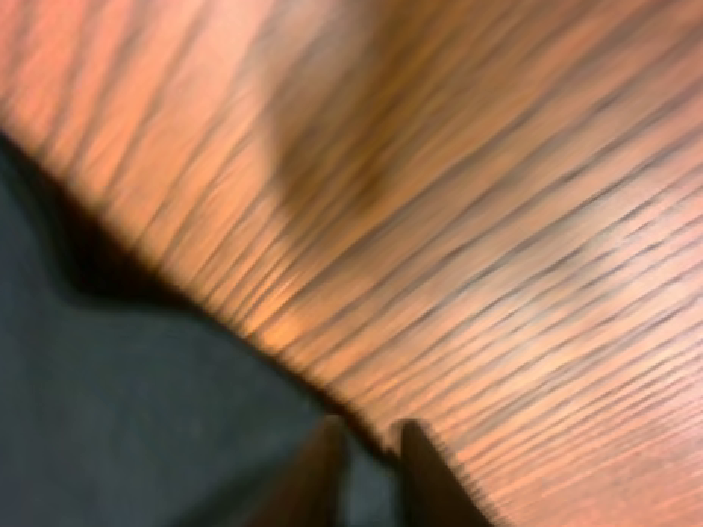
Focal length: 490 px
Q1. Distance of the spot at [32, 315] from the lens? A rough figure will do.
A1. Roughly 6 inches.

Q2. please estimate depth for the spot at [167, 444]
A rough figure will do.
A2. I'd say 7 inches.

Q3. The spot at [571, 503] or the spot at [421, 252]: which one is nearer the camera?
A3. It looks like the spot at [421, 252] is nearer.

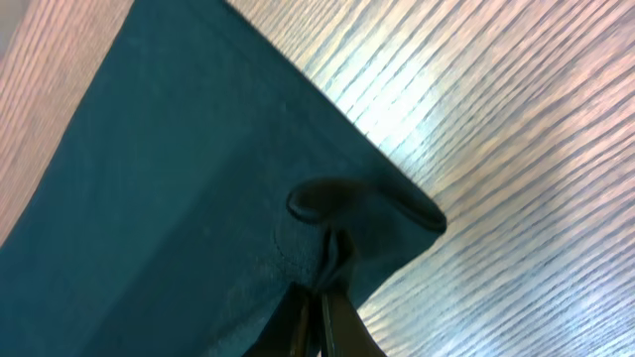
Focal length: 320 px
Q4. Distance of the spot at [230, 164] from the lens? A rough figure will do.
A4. Roughly 10 inches.

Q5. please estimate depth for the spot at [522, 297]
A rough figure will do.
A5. I'd say 7 inches.

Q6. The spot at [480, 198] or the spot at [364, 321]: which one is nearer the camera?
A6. It looks like the spot at [480, 198] is nearer.

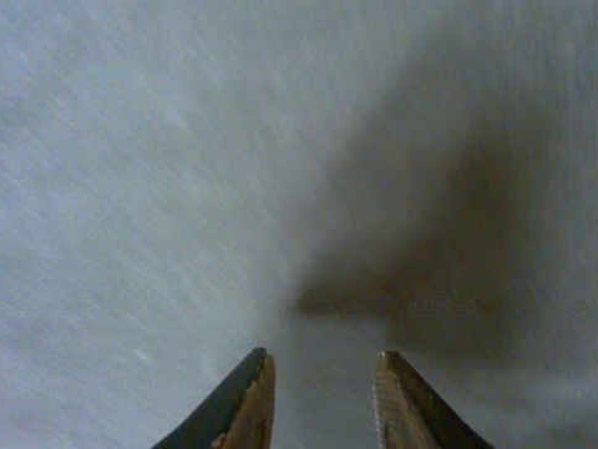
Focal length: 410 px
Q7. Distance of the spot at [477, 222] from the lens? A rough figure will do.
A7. Roughly 4 inches.

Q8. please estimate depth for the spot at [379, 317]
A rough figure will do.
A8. I'd say 4 inches.

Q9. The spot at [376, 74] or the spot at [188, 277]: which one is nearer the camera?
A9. It looks like the spot at [376, 74] is nearer.

